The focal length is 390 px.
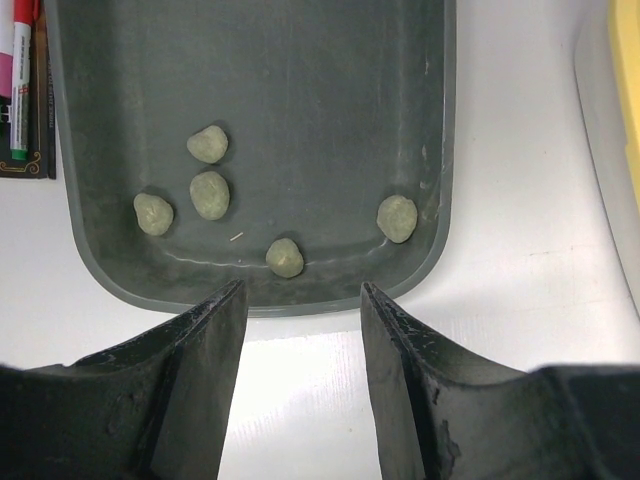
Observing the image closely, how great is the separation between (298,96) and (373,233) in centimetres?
12.5

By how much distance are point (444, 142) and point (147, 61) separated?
0.777 feet

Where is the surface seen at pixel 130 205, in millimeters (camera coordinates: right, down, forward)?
(-149, -29, 308)

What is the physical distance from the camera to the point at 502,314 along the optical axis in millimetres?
333

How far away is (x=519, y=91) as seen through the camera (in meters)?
0.312

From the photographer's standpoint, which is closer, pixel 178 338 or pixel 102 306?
pixel 178 338

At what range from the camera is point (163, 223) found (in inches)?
12.08

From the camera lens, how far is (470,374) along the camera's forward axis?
2.93 inches

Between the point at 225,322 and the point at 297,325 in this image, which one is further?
the point at 297,325

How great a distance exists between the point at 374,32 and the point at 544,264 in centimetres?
23.6

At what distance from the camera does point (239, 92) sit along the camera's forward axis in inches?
12.19

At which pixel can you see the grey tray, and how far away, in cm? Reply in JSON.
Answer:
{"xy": [330, 80], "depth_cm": 30.9}

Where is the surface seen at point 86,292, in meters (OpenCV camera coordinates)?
(-0.198, 0.042, 0.330)

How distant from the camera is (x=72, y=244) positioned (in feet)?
1.068

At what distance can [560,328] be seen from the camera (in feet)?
1.097

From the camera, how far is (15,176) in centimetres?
31.0

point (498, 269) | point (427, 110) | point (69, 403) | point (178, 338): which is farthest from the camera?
point (498, 269)

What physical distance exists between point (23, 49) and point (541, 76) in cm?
40.2
